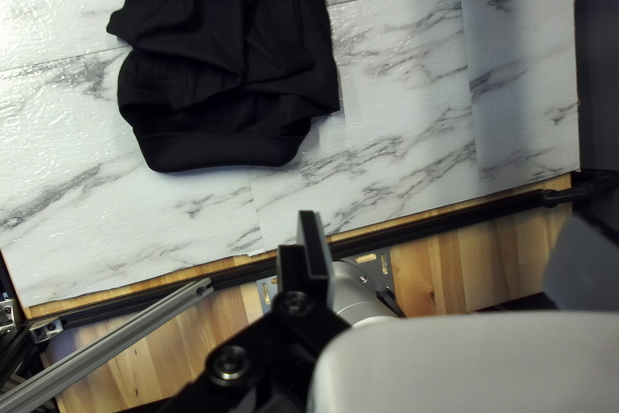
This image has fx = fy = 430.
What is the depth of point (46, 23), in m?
0.465
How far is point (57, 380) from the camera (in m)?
0.393
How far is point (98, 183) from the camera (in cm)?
50.5
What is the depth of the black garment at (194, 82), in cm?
49.5
